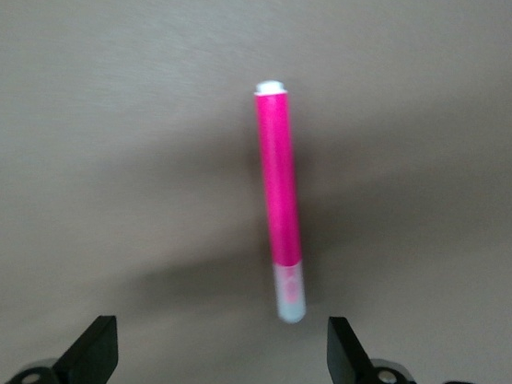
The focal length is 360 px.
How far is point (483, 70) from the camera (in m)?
0.181
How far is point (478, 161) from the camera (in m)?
0.193
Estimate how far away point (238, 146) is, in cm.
18.6
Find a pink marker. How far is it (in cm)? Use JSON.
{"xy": [271, 96], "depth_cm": 16.8}
